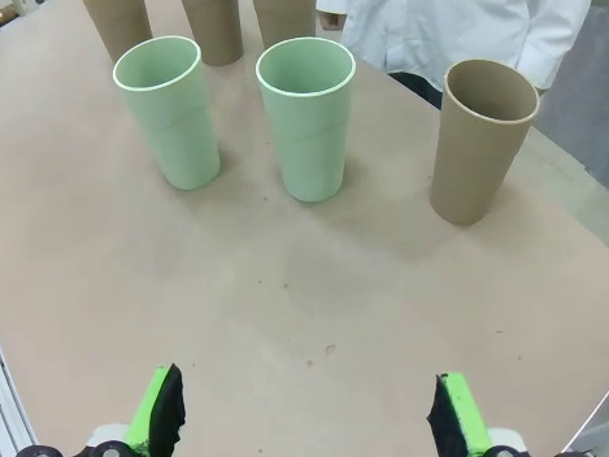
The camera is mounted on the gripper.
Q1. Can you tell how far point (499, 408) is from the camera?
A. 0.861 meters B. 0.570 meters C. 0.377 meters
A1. C.

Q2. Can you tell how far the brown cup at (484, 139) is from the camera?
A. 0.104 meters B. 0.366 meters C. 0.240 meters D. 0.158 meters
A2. B.

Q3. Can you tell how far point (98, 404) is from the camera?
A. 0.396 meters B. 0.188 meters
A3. A.

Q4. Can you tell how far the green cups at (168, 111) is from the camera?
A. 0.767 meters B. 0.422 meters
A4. B.

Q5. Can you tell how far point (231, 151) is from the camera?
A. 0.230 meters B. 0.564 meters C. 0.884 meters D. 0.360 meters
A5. B.

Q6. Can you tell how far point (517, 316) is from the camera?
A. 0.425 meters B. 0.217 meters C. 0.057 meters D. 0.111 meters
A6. A.

